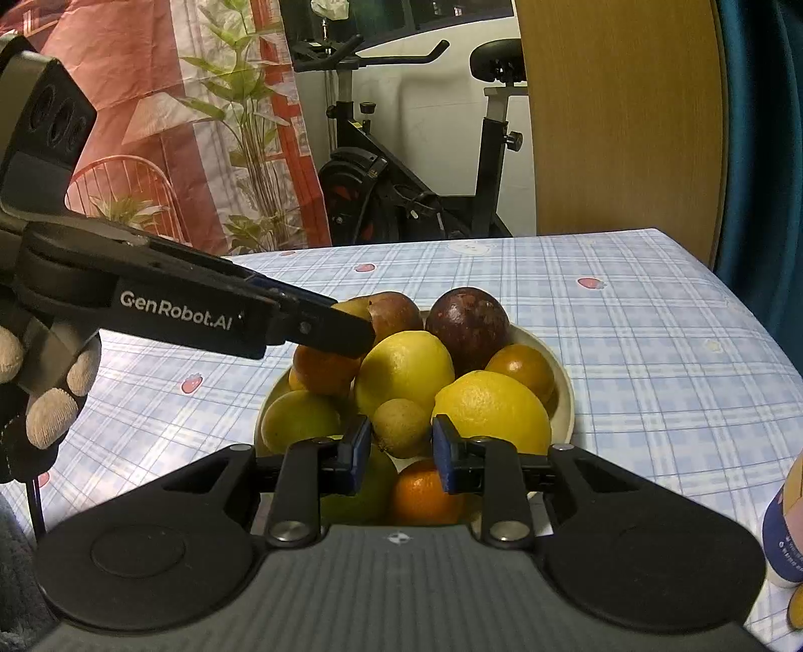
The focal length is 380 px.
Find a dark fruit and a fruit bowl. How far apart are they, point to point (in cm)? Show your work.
Dark fruit: at (472, 324), depth ≈ 23.2 cm
Fruit bowl: at (558, 406), depth ≈ 20.1 cm
Gap across the image ≈ 6.7 cm
Depth gap = 23.2 - 20.1 = 3.1 cm
Straight-line distance = sqrt(gap across the image^2 + depth gap^2) = sqrt(6.7^2 + 3.1^2) = 7.4 cm
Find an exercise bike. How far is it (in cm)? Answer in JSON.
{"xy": [375, 200], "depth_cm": 124.1}
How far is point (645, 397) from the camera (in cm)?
21.5
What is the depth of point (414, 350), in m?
0.204
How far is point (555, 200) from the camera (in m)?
0.552
